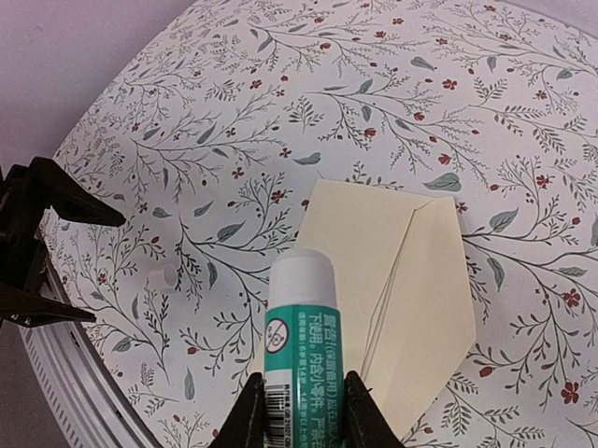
On the horizontal interval spanning the centers of the small white cap at (302, 274) and the cream envelope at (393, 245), which end, left or right, is the cream envelope at? Answer: Right.
Sweeping your gaze from the left side of the picture, which of the cream envelope or the small white cap at (302, 274) would you notice earlier? Answer: The small white cap.
